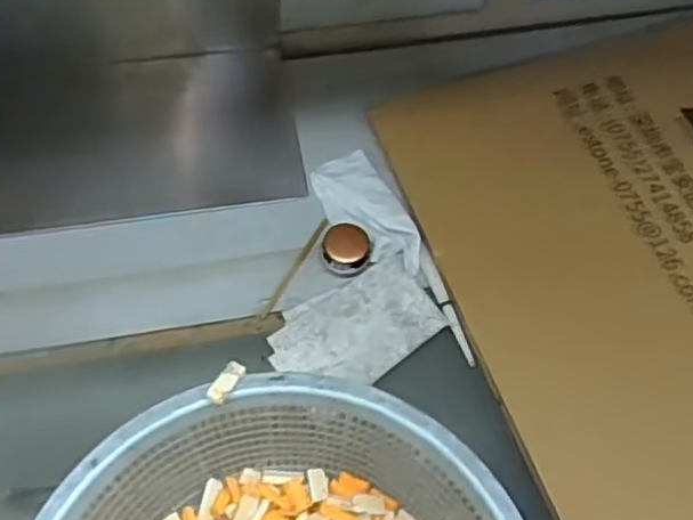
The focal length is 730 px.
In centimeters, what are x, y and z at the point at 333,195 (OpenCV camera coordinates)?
(-1.0, -5.1, 57.3)

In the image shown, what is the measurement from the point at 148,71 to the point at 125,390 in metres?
0.299

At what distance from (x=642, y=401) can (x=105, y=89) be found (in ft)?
1.730

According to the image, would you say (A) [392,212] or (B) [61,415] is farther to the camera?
(A) [392,212]

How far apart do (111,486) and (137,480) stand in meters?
0.018

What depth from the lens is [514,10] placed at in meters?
0.649

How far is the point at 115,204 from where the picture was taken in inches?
26.93

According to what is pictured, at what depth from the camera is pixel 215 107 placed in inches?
26.45

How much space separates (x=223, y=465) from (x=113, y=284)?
18.3cm

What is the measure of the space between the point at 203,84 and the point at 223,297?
0.706 feet

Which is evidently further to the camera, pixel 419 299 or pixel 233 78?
pixel 233 78

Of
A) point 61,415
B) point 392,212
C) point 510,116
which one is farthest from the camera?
point 510,116

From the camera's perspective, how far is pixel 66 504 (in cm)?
36.9

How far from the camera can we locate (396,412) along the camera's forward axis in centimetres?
40.5

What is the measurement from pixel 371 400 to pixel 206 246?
218mm

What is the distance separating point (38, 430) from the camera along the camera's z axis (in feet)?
1.639

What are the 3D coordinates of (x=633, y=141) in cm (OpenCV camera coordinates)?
(23.3, -9.6, 59.3)

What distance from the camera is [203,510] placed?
447 mm

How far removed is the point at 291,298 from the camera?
0.539 m

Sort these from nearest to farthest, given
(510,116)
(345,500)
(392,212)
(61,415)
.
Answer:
(345,500), (61,415), (392,212), (510,116)

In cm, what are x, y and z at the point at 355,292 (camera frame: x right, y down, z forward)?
(0.7, 2.4, 53.6)

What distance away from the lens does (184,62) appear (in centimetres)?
65.6

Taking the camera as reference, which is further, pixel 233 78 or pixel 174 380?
pixel 233 78
